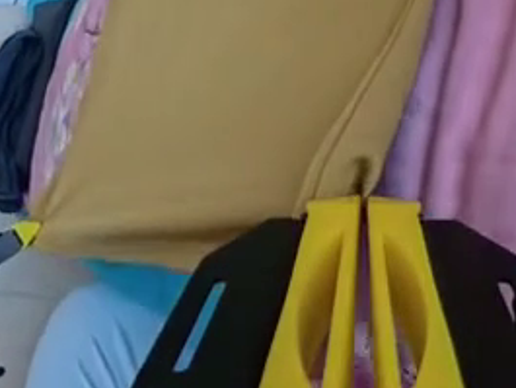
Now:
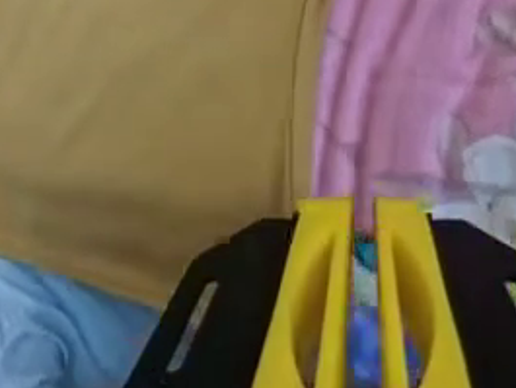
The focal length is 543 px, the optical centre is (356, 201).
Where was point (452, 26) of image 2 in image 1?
out of view
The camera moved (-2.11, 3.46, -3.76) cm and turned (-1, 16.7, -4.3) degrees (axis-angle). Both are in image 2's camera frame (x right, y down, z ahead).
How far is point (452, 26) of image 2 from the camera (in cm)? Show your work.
Same point in image 1: out of view, so can't triangulate
Estimated depth ≈ 20.3 cm
